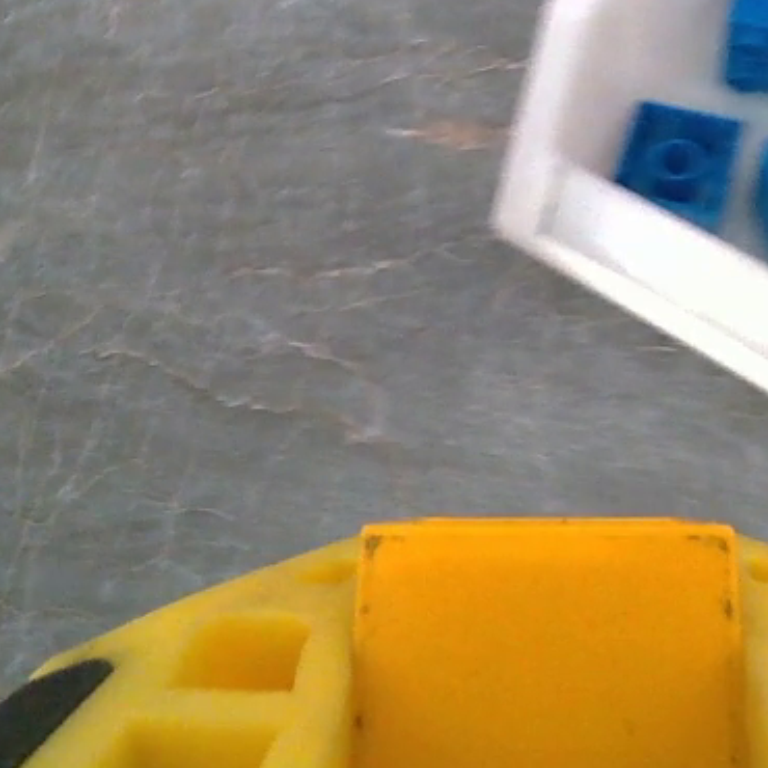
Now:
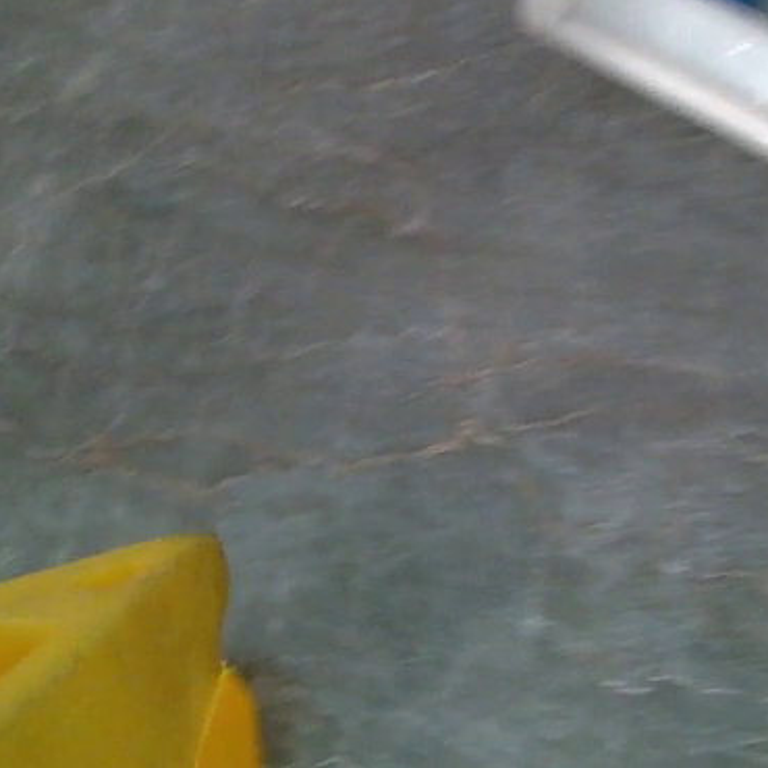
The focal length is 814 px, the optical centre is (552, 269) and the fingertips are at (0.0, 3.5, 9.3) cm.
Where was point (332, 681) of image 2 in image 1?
out of view
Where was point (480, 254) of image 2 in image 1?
[444, 467]
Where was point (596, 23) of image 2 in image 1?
[571, 240]
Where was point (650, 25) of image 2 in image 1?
[626, 248]
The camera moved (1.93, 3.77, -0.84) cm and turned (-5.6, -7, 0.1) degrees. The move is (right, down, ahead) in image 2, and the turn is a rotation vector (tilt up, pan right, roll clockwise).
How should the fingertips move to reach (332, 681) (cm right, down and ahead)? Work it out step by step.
Same point in image 1: out of view, so can't triangulate
Depth by eye: about 21.7 cm
Right of the camera = (x - centre x) * depth / focal length = (332 - 552) * 21.7 / 814 = -5.9 cm
Down from the camera = (y - centre y) * depth / focal length = (681 - 269) * 21.7 / 814 = 11.0 cm
Offset = (right, down, depth) - fingertips = (-5.9, 11.0, 21.7) - (0.0, 3.5, 9.3) = (-5.9, 7.5, 12.4) cm
Would closing now pinch that exact spot? no
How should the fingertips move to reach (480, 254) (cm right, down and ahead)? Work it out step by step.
Same point in image 1: (444, 467)
Lens distortion: small
Corrected for the turn = (444, 467) rotated by (5.6, 7, -0.1) degrees = (545, 383)
Shift in y = 383 - 254 = 129 px
Pixels from centre = 383 - 269 = 114 px
Depth = (focal length * move down - pixels from centre * move ahead) / shift = (814 * 3.77 - 114 * (-0.84)) / 129 = (3068.78 - (-95.76)) / 129 = 3164.54 / 129 = 24.5 cm
Right of the camera = (x - centre x) * depth / focal length = (480 - 552) * 24.5 / 814 = -2.2 cm
Down from the camera = (y - centre y) * depth / focal length = (254 - 269) * 24.5 / 814 = -0.5 cm
Offset = (right, down, depth) - fingertips = (-2.2, -0.5, 24.5) - (0.0, 3.5, 9.3) = (-2.2, -4.0, 15.2) cm
Would closing now pinch that exact spot? no
